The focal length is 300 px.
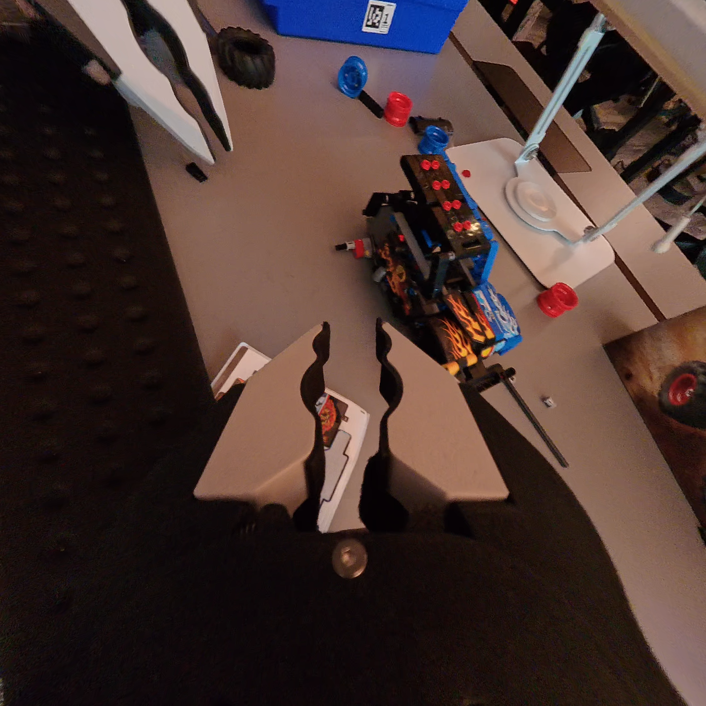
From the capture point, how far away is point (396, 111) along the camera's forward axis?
13.69 inches

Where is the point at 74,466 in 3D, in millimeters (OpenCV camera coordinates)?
(-133, 55, 142)

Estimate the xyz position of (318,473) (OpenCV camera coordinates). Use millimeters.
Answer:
(-9, 31, 77)

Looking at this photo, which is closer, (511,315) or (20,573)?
(20,573)

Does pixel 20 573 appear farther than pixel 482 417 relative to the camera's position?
Yes

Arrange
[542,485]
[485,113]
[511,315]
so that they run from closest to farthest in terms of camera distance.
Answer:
[542,485], [511,315], [485,113]

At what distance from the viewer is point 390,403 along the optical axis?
0.10 meters

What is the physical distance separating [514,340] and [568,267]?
211mm

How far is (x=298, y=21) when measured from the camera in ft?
1.17

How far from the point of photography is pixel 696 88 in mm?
212

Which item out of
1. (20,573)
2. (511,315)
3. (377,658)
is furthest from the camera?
(511,315)

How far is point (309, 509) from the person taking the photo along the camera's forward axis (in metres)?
0.18

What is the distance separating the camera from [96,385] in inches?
6.18

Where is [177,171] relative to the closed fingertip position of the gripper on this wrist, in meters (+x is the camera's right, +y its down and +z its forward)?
(-0.146, -0.136, 0.094)

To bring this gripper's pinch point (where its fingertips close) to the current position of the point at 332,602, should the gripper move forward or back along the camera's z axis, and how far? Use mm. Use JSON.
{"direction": "back", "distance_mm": 108}

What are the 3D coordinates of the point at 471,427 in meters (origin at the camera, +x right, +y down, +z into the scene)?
(0.031, 0.020, 0.079)

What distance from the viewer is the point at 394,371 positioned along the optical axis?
0.10 meters

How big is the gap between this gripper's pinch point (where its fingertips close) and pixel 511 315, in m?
0.13

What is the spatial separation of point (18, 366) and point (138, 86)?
0.579 feet

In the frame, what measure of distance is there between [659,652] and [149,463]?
14.28 inches

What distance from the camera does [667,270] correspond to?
16.54 inches

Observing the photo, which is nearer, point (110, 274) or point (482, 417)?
point (482, 417)

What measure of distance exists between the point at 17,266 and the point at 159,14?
17.2 centimetres

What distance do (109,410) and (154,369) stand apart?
0.094ft

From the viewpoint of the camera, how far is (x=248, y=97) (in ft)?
1.00

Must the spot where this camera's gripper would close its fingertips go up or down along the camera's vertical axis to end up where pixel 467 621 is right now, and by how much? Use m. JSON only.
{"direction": "down", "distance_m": 0.054}

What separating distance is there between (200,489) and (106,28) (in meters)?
0.25
